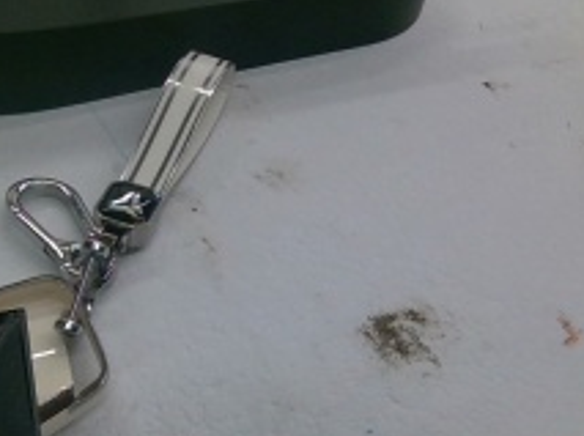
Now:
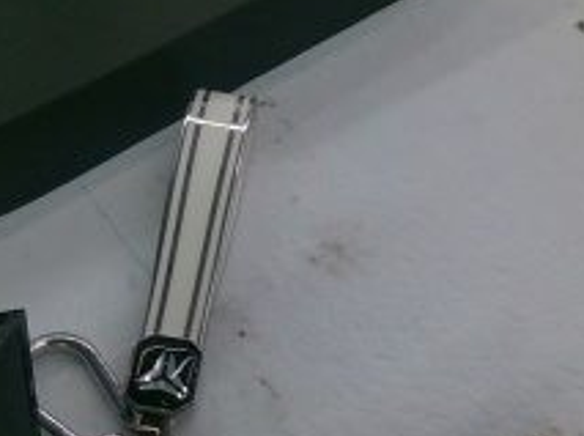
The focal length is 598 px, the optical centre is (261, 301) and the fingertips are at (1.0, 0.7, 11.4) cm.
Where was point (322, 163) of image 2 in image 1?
[277, 125]
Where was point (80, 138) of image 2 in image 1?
[97, 67]
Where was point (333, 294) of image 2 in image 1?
[270, 199]
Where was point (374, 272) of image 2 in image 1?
[304, 192]
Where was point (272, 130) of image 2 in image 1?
[243, 100]
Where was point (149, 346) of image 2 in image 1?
[120, 187]
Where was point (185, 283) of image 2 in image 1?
[157, 158]
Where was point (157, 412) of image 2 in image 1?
[118, 226]
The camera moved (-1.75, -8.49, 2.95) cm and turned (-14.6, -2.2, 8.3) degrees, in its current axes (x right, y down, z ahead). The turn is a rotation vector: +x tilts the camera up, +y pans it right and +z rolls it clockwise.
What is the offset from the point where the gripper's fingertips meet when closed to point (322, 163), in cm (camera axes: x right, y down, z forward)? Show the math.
Same point in image 1: (277, 125)
Lens distortion: small
With the camera's turn undone = (277, 125) rotated by (14.6, 2.2, -8.3) degrees = (263, -60)
Parallax in y = -60 - 163 = -223 px
Pixels from centre = -60 - 301 = -361 px
Depth = (focal length * move down - pixels from centre * move ahead) / parallax = (598 * (-8.49) - (-361) * 2.95) / (-223) = (-5077.02 - (-1064.95)) / (-223) = -4012.07 / (-223) = 18.0 cm
Right of the camera = (x - centre x) * depth / focal length = (322 - 261) * 18.0 / 598 = 1.8 cm
Down from the camera = (y - centre y) * depth / focal length = (163 - 301) * 18.0 / 598 = -4.2 cm
From the fingertips = (right, down, depth) - fingertips = (1.8, -4.2, 18.0) - (1.0, 0.7, 11.4) = (0.8, -4.9, 6.6) cm
Between the fingers? no
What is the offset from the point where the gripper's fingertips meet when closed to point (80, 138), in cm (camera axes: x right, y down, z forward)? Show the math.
Same point in image 1: (97, 67)
Lens distortion: small
With the camera's turn undone = (97, 67) rotated by (14.6, 2.2, -8.3) degrees = (52, -98)
Parallax in y = -98 - 138 = -236 px
Pixels from centre = -98 - 301 = -399 px
Depth = (focal length * move down - pixels from centre * move ahead) / parallax = (598 * (-8.49) - (-399) * 2.95) / (-236) = (-5077.02 - (-1177.05)) / (-236) = -3899.97 / (-236) = 16.5 cm
Right of the camera = (x - centre x) * depth / focal length = (80 - 261) * 16.5 / 598 = -5.0 cm
Down from the camera = (y - centre y) * depth / focal length = (138 - 301) * 16.5 / 598 = -4.5 cm
From the fingertips = (right, down, depth) - fingertips = (-5.0, -4.5, 16.5) - (1.0, 0.7, 11.4) = (-6.0, -5.2, 5.1) cm
Between the fingers? no
